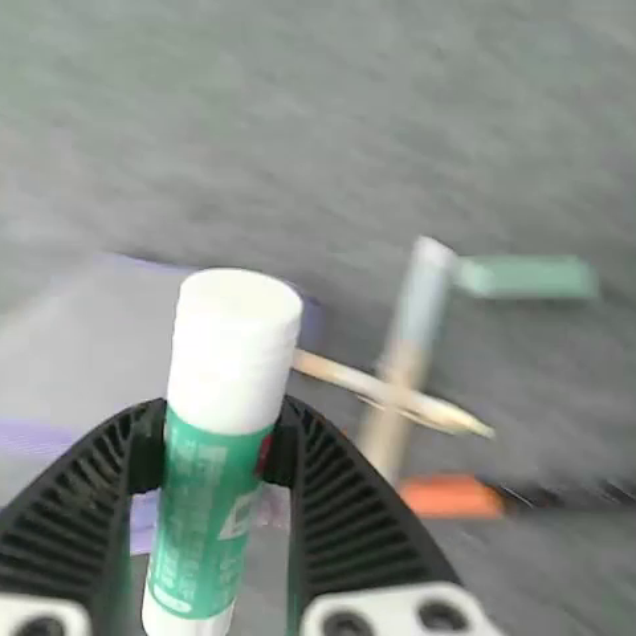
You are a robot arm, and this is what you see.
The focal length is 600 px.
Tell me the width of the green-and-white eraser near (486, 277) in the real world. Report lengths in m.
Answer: ~0.024 m
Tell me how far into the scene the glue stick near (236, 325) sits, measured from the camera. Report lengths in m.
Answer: ~0.098 m
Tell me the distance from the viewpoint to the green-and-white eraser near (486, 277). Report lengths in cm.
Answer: ~32.7 cm
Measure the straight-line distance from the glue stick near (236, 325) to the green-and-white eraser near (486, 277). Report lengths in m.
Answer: ~0.264 m
